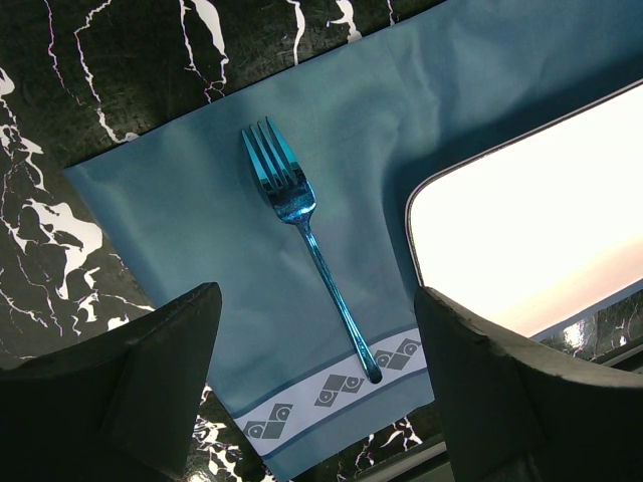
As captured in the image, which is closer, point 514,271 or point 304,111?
point 304,111

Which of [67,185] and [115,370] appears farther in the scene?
[67,185]

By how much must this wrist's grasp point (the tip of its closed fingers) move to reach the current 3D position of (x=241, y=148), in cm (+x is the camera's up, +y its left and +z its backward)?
(7.2, 4.3, -6.5)

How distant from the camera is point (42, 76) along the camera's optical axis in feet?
0.588

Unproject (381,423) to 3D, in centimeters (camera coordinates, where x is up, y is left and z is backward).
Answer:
(-15.0, -4.9, -32.8)

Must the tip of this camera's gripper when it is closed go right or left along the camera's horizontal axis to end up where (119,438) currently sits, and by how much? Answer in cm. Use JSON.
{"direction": "left", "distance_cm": 3.8}

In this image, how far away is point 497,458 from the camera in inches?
3.23

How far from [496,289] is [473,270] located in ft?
0.088

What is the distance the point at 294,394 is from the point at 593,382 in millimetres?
255

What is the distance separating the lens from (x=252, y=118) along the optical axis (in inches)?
8.28

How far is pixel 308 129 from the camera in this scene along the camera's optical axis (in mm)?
220

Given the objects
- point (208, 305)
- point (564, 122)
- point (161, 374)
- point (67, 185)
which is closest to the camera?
point (161, 374)

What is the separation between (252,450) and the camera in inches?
11.94

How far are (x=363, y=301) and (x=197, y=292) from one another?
16.3 cm

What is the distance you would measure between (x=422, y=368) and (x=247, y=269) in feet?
0.556

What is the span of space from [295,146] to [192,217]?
0.071 meters

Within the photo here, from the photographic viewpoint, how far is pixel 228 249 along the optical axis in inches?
9.25

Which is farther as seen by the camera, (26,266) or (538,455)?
(26,266)

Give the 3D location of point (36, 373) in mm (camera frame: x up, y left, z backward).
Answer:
(-21, 47, -63)

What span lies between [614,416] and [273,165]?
0.616 feet

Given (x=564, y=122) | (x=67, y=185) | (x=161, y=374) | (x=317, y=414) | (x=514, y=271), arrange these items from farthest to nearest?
(x=317, y=414), (x=514, y=271), (x=564, y=122), (x=67, y=185), (x=161, y=374)

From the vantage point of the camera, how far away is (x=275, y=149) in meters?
0.215

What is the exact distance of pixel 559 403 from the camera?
0.201ft

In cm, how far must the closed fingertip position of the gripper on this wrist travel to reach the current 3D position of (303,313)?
12.1

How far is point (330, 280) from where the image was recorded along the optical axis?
261 mm

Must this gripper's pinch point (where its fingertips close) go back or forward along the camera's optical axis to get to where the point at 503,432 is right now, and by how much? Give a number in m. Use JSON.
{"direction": "back", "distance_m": 0.070}

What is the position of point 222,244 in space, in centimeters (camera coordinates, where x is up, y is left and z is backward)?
(0.0, 6.0, -23.2)
